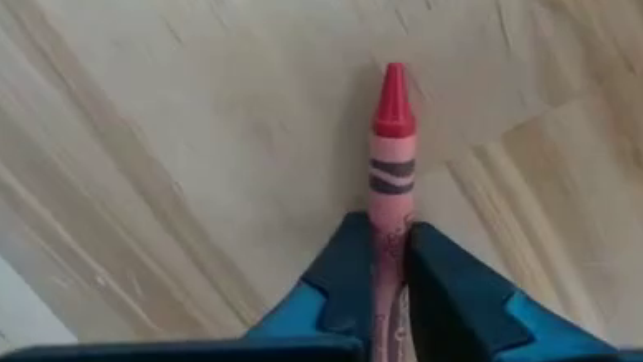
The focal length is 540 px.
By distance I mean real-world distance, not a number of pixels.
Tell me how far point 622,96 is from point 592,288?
0.124 feet

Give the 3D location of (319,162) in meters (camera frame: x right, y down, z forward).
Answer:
(0.000, -0.003, 0.099)

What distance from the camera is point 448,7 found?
83 mm

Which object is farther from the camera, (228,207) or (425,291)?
(228,207)

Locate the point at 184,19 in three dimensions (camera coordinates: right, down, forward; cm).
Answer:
(-2.4, -2.8, 9.2)

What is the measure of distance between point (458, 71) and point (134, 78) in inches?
2.28

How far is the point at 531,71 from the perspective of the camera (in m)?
0.085

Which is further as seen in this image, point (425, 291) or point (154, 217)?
point (154, 217)

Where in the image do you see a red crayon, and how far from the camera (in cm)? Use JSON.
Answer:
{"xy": [389, 123], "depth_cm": 8.8}

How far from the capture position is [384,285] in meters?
0.102

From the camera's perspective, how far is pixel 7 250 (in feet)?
0.403

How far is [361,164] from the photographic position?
0.320 ft

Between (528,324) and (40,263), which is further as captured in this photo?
(40,263)

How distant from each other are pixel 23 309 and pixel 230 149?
0.069 meters

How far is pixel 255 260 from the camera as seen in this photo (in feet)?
0.365

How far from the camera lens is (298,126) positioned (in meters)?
0.097

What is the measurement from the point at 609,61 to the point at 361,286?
0.173 ft

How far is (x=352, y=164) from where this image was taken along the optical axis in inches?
3.86
